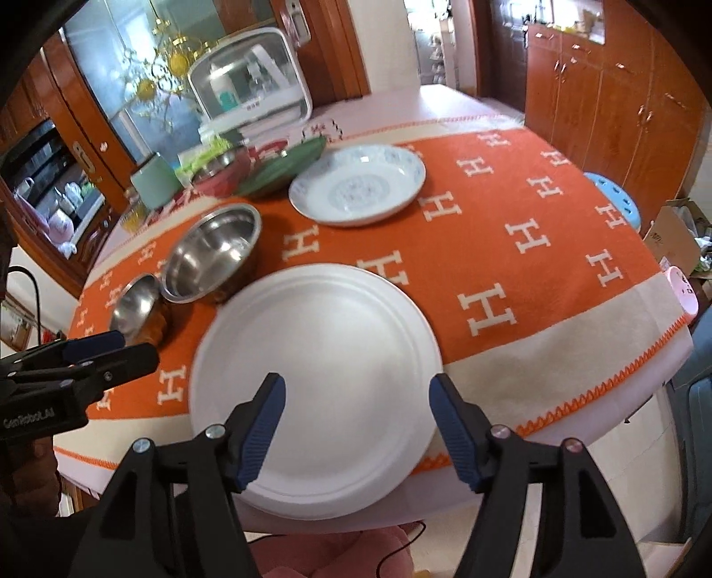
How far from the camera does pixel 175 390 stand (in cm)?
24.7

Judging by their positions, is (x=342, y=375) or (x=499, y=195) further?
(x=499, y=195)

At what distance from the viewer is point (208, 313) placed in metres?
0.292

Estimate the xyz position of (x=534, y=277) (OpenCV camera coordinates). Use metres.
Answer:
(0.175, -0.029, 0.228)

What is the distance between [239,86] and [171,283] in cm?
53.5

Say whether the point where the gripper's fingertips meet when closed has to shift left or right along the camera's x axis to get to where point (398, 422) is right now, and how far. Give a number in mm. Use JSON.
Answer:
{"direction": "right", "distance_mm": 29}

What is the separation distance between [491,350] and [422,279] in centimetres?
9.3

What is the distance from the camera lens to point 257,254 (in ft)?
1.019

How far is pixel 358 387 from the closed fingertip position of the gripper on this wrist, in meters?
0.087

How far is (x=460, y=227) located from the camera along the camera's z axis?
279 millimetres

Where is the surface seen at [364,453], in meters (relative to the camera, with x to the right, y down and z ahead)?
(0.005, 0.109, 0.180)

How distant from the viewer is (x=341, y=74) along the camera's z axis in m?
0.553

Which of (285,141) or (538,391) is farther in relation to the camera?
(285,141)

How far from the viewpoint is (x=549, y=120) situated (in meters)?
1.237

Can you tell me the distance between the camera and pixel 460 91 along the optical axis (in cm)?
232.2

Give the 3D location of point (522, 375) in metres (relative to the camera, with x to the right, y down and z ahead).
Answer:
(0.134, 0.057, 0.188)

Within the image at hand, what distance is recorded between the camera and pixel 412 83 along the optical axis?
60.1 cm

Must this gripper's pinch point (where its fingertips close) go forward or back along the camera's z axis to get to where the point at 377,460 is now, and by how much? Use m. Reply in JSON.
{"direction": "forward", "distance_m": 0.041}

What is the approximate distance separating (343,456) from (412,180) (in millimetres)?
316

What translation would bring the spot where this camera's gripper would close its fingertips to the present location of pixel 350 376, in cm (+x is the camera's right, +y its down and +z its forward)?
(-0.7, 2.1, 8.7)

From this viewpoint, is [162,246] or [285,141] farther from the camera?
[285,141]

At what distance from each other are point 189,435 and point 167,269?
0.206 meters

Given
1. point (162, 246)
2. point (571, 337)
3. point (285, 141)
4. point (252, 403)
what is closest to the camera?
point (252, 403)

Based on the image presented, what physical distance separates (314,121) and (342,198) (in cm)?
39.2

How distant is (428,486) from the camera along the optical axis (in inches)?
6.47

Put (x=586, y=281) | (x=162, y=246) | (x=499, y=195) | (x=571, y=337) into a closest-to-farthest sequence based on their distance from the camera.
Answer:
1. (x=571, y=337)
2. (x=586, y=281)
3. (x=499, y=195)
4. (x=162, y=246)

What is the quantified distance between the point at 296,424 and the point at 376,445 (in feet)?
0.225
